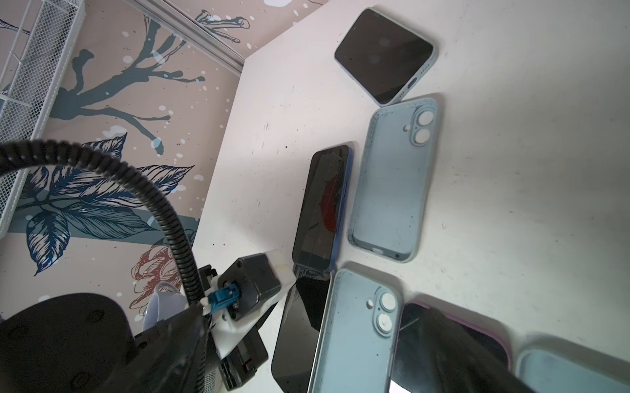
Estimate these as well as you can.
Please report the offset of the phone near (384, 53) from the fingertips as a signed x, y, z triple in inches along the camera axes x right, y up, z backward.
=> [3.4, 8.2, -6.8]
